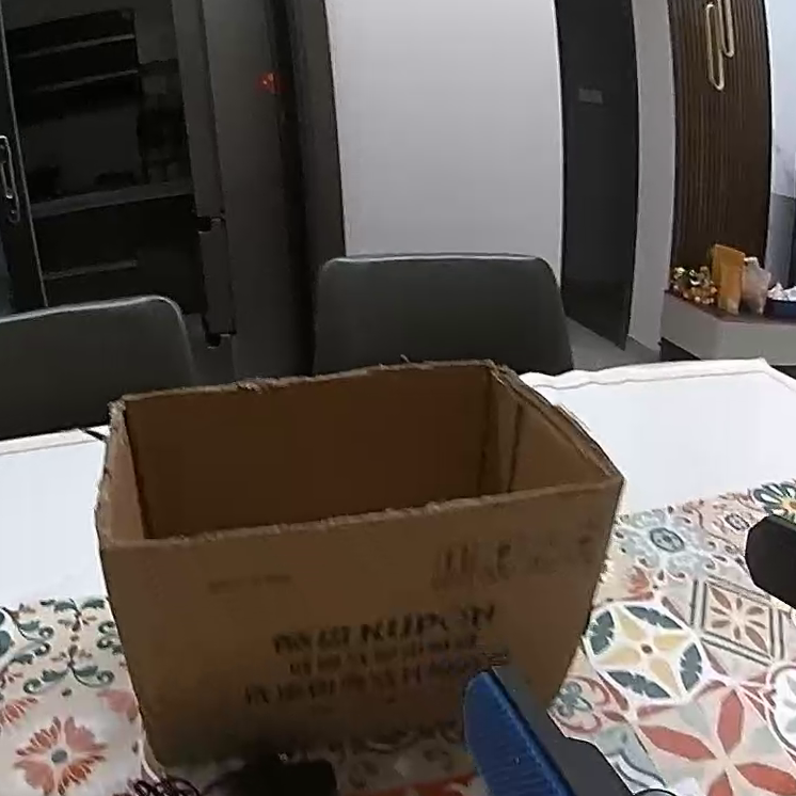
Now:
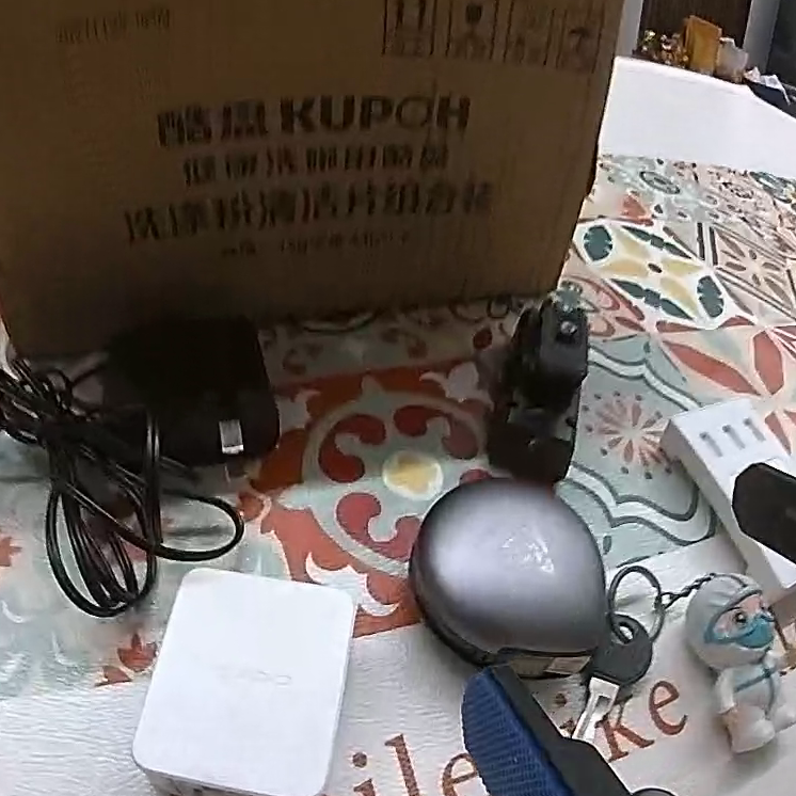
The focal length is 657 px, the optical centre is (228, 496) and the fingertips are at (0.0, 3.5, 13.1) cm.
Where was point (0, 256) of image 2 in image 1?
[152, 705]
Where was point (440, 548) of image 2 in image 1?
out of view
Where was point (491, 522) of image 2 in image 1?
out of view
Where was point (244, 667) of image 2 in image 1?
out of view
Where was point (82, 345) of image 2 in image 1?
[202, 755]
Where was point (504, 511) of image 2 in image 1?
out of view
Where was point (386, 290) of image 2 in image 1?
[428, 717]
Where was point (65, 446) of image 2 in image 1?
out of view
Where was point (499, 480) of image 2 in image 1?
out of view
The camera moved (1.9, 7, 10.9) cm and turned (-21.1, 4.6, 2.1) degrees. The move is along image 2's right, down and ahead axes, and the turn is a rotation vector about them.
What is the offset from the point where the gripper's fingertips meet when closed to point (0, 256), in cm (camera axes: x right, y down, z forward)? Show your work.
Same point in image 1: (152, 705)
Lens distortion: too large to triangulate
Depth: about 20.3 cm
Right of the camera: about -7.7 cm
Down from the camera: about -8.1 cm
From the fingertips = (right, down, depth) - fingertips = (-7.7, -8.1, 20.3) - (0.0, 3.5, 13.1) = (-7.7, -11.6, 7.2) cm
Between the fingers? no
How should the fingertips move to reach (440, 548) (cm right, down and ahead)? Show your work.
Same point in image 1: out of view, so can't triangulate
Depth: about 15.9 cm
Right of the camera: about 5.3 cm
Down from the camera: about 1.3 cm
From the fingertips = (right, down, depth) - fingertips = (5.3, 1.3, 15.9) - (0.0, 3.5, 13.1) = (5.3, -2.2, 2.8) cm
Between the fingers? no
